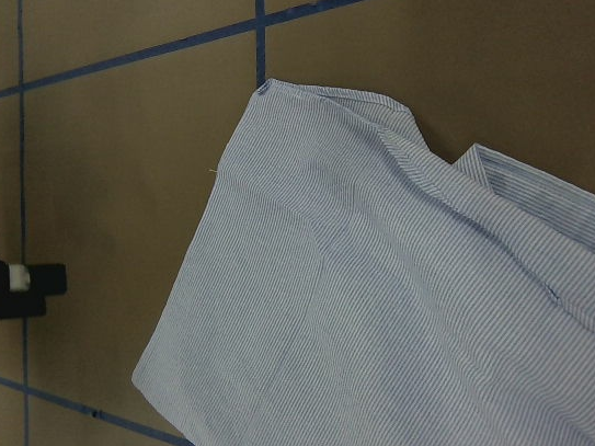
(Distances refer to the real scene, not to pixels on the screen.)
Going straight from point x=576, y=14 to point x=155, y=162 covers three hundred eighty-eight millimetres.
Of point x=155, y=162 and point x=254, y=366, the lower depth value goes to point x=254, y=366.
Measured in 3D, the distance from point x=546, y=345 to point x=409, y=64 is two hundred thirteen millimetres.
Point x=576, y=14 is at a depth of three hundred six millimetres.
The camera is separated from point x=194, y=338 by four hundred seventy-five millimetres.
